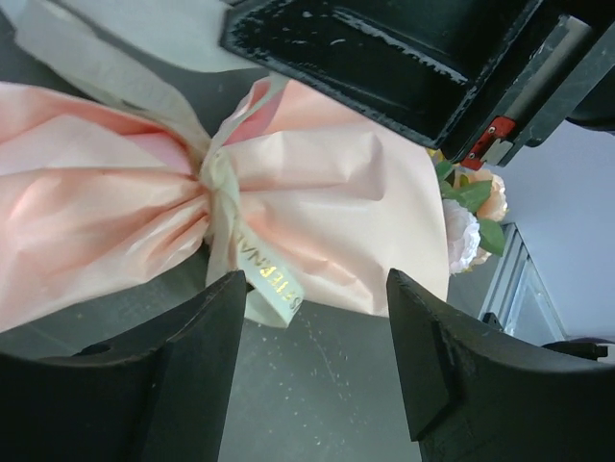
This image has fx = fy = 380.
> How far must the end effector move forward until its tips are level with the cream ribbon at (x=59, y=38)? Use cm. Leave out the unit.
13.5
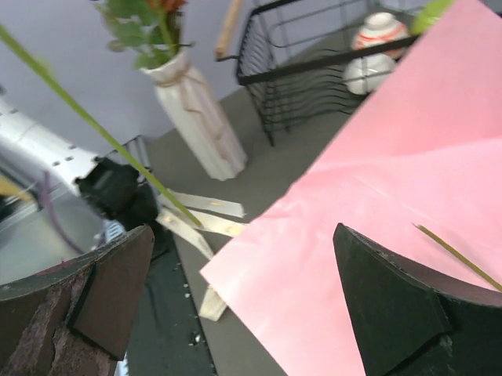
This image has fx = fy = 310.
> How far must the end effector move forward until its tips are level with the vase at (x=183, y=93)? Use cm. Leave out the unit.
32.0
